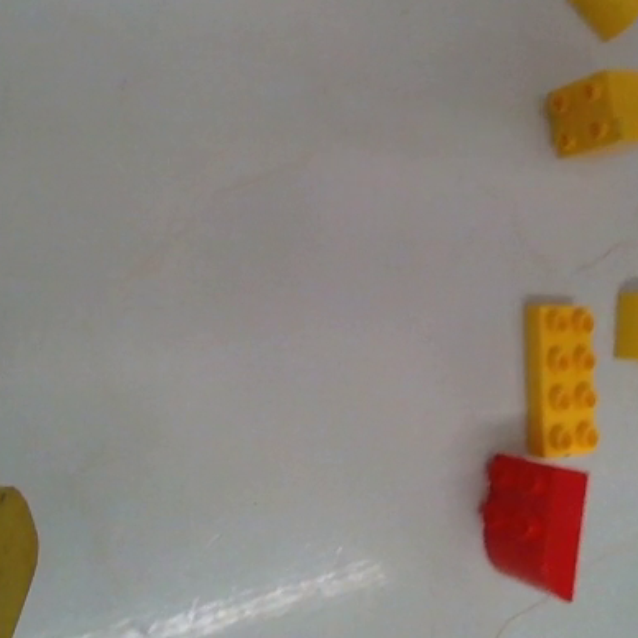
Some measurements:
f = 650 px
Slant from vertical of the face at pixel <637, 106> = 89 deg
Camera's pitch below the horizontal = 61 deg
